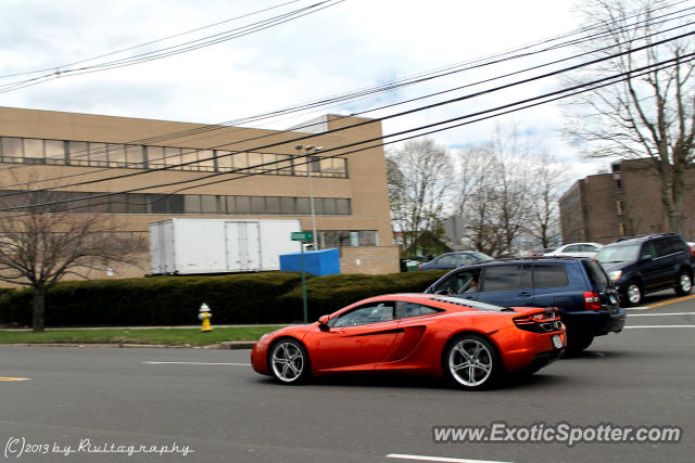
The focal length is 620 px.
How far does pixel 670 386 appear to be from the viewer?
304 inches

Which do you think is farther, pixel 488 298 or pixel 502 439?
pixel 488 298

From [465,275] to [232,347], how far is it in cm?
741

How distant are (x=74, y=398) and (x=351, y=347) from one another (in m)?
4.04

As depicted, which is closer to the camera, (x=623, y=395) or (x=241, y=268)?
(x=623, y=395)

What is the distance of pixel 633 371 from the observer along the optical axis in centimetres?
904

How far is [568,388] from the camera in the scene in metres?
7.85

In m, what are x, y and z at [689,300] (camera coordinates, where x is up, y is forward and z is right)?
(-2.07, 18.50, 10.19)

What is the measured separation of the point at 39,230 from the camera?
74.3 ft

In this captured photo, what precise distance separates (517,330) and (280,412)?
3.05 m

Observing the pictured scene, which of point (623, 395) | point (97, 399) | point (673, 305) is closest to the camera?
point (623, 395)

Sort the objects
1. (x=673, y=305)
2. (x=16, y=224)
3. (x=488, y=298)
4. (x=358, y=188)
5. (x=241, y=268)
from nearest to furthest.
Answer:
1. (x=488, y=298)
2. (x=673, y=305)
3. (x=16, y=224)
4. (x=241, y=268)
5. (x=358, y=188)

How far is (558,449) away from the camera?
17.1 feet

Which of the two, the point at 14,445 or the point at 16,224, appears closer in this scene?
the point at 14,445

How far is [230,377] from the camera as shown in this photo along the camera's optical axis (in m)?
10.3

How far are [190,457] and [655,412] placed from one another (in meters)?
4.63

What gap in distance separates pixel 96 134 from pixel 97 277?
40.8ft

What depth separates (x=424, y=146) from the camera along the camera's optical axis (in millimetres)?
62188

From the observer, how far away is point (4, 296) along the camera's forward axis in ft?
94.1

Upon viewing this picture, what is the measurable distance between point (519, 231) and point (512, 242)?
174cm

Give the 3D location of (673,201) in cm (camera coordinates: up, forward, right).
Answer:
(178, 3625, 1907)

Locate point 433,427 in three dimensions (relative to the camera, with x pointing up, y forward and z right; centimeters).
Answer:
(-194, 612, 85)

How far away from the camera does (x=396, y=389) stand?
27.4 feet
